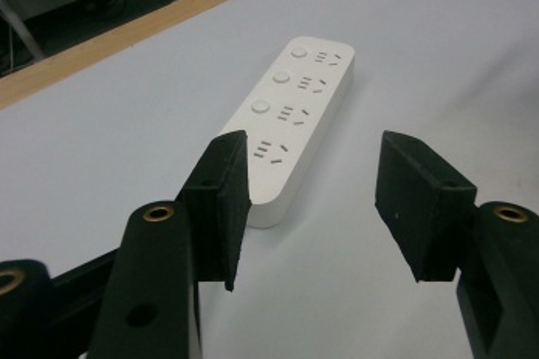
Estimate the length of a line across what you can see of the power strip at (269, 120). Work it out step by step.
Physical size ≈ 7.2 cm
Endpoints: (241, 106), (319, 145)
Apparent size = √((319 − 241)² + (145 − 106)²) = 87 px
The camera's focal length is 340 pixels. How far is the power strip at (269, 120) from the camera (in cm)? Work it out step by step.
Depth = focal length × physical size / apparent size = 340 × 7.2 / 87 = 28.1 cm
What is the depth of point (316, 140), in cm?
27.5
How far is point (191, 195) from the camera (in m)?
0.08
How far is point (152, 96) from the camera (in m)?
0.34
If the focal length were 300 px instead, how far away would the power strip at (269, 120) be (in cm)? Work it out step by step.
Depth = focal length × physical size / apparent size = 300 × 7.2 / 87 = 24.8 cm
